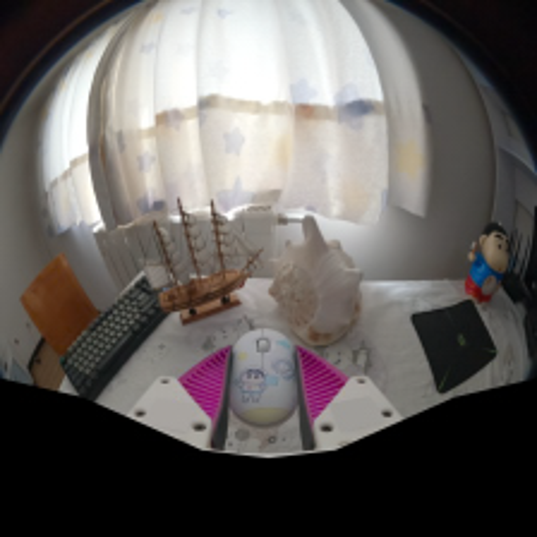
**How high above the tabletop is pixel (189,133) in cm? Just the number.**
37.1

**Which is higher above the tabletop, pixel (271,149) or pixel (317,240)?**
pixel (271,149)

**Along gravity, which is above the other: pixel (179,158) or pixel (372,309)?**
pixel (179,158)

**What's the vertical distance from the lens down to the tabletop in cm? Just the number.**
30.7

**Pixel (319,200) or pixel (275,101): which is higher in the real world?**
pixel (275,101)

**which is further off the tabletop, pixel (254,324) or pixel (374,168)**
pixel (374,168)

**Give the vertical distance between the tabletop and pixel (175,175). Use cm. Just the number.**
24.6

